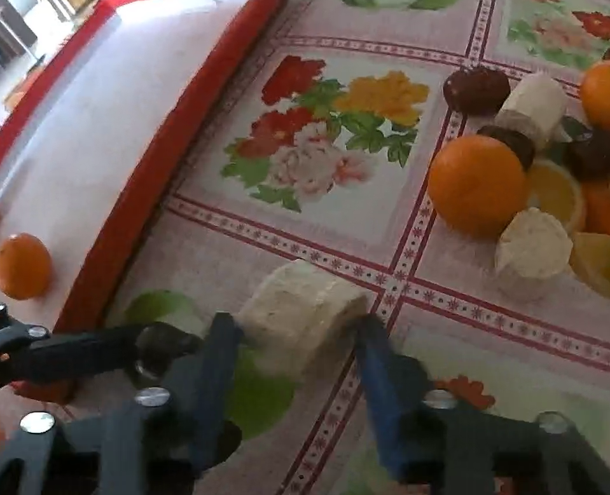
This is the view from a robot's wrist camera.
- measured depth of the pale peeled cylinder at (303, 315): 11 centimeters.
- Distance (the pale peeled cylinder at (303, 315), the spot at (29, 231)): 21 centimeters.
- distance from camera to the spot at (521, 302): 12 centimeters.
